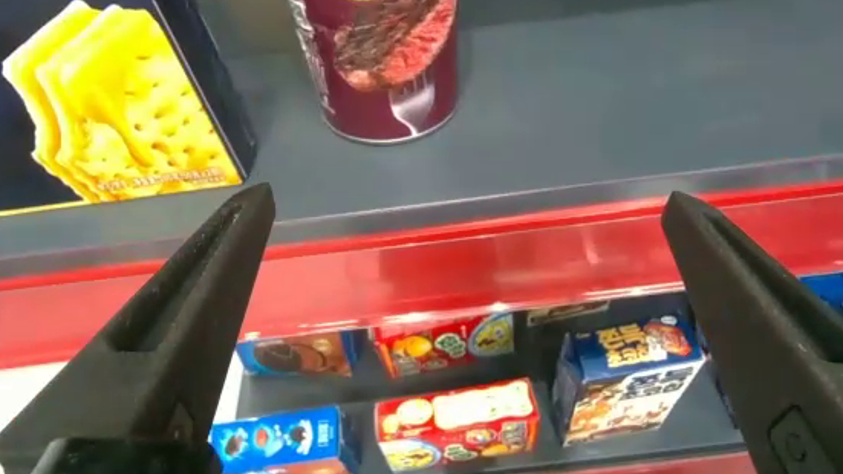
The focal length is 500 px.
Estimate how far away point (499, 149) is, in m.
0.21
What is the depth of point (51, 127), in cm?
17.5
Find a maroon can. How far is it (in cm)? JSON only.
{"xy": [383, 45], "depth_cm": 18.4}
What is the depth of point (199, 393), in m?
0.09
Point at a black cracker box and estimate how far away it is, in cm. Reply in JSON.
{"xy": [92, 90], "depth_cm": 16.9}
